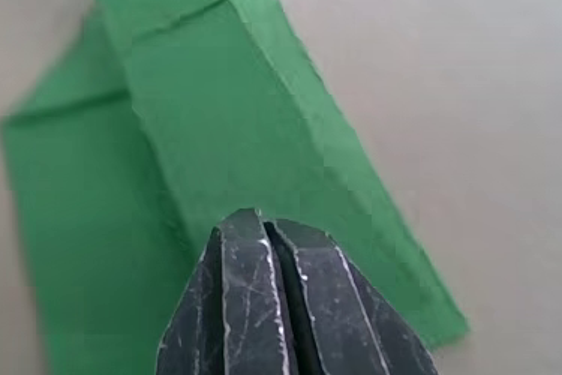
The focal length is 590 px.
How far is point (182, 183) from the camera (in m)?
0.12
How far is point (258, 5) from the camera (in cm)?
14.9
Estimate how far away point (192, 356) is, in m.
0.06
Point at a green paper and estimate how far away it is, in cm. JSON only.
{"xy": [186, 113], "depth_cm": 12.5}
